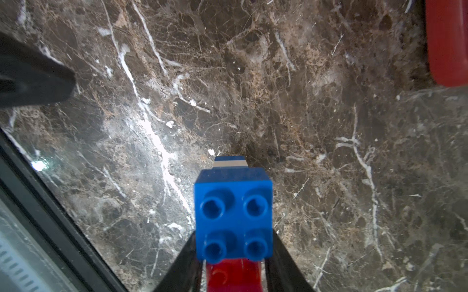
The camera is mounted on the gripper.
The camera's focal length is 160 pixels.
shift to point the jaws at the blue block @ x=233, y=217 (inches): left by 0.0 / up by 1.4
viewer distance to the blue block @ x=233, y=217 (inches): 2.6
